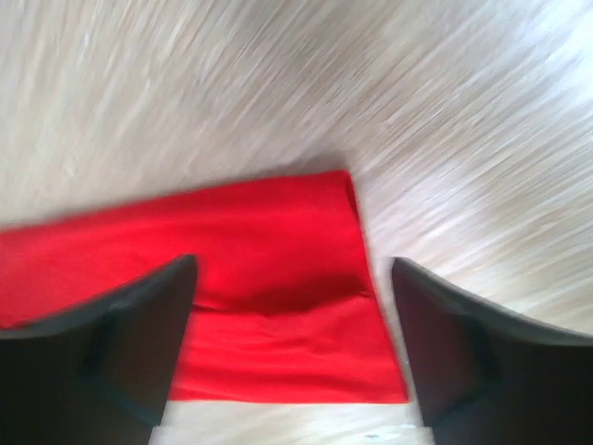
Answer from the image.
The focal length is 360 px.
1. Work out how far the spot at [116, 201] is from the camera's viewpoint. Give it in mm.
About 262 mm
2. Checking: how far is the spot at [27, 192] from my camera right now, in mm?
About 284 mm
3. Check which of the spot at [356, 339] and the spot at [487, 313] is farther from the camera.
The spot at [356, 339]
